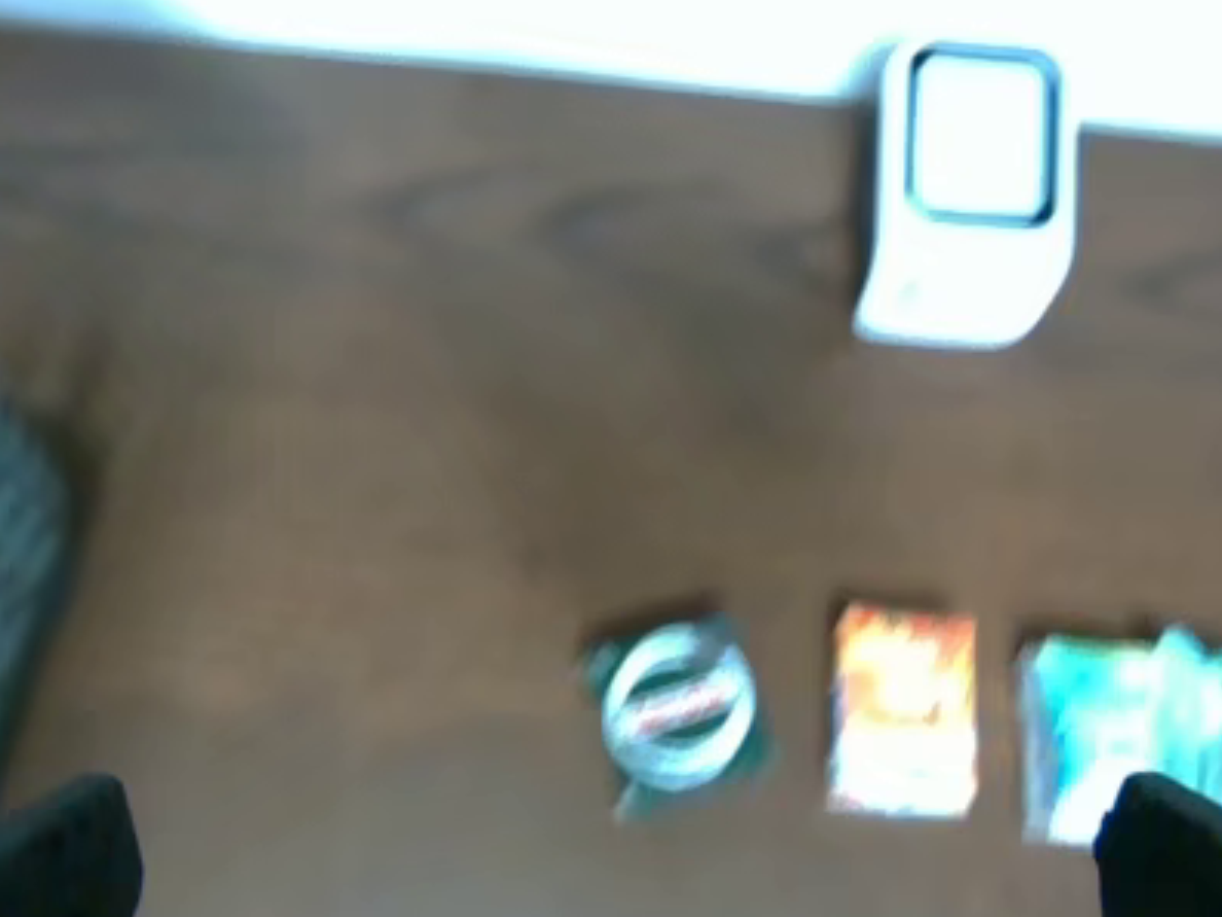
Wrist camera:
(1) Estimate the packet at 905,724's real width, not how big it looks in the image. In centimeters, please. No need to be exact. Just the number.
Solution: 6
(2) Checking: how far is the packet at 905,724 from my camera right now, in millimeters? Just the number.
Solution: 399
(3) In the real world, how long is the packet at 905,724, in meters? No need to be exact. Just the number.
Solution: 0.08
